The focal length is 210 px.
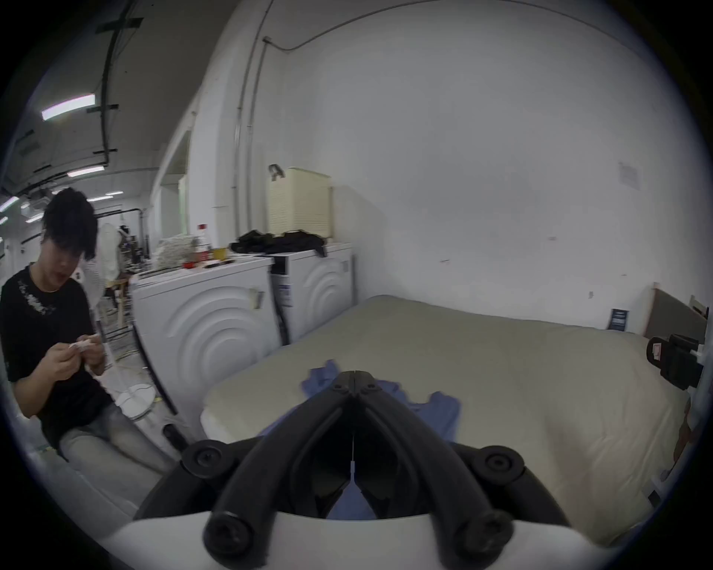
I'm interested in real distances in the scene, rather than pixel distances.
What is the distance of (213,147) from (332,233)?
1219 mm

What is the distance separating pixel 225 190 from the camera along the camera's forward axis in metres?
1.308

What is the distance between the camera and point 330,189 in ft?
4.809

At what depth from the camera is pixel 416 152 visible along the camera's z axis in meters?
1.089

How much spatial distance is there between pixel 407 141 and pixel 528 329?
1273 millimetres

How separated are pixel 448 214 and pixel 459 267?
1.036 ft

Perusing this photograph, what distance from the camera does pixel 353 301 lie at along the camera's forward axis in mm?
1595

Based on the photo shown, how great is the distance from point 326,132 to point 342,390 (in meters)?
1.790

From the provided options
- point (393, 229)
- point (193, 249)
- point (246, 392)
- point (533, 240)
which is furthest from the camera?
point (393, 229)

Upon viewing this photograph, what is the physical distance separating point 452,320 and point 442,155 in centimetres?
94.2

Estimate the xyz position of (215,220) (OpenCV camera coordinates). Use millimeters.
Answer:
(-1053, -489, 1288)

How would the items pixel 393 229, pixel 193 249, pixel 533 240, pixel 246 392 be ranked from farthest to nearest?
pixel 393 229 > pixel 533 240 > pixel 193 249 > pixel 246 392

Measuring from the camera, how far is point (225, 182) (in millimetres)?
1293

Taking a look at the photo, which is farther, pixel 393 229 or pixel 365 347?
pixel 393 229

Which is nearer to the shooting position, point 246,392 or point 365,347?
point 246,392

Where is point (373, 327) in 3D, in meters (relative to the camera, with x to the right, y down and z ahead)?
(0.075, 0.186, 0.938)

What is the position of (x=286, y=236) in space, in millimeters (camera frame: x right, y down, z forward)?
(-372, -257, 1046)

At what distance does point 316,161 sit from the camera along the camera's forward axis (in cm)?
146.7

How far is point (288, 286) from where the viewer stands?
0.915 metres

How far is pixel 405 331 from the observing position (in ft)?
2.911

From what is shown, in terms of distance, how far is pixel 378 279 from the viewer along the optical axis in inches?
56.85

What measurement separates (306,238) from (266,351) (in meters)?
0.597
